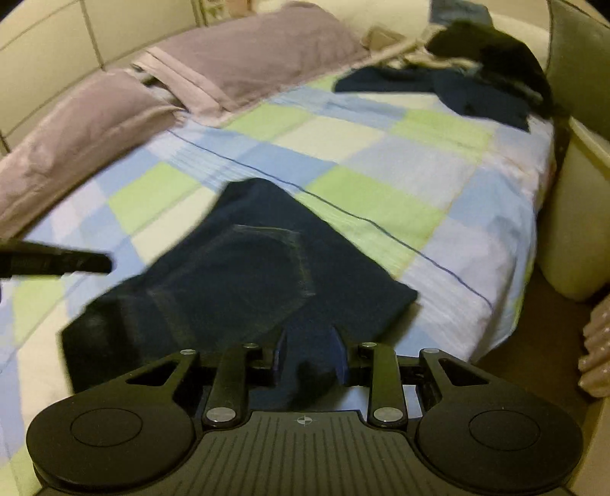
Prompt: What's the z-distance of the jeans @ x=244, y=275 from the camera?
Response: Looks like 26.8 cm.

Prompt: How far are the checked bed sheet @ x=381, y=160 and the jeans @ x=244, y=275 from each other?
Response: Roughly 27.7 cm in a straight line.

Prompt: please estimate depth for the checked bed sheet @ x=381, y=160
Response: About 40.5 cm from the camera.

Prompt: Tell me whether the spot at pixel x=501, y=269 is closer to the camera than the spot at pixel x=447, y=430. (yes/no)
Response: No

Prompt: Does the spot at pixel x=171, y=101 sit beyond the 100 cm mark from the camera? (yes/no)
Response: No

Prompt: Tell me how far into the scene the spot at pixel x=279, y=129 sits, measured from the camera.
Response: Roughly 52.6 cm.

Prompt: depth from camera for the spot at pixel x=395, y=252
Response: Looks like 28.1 cm.

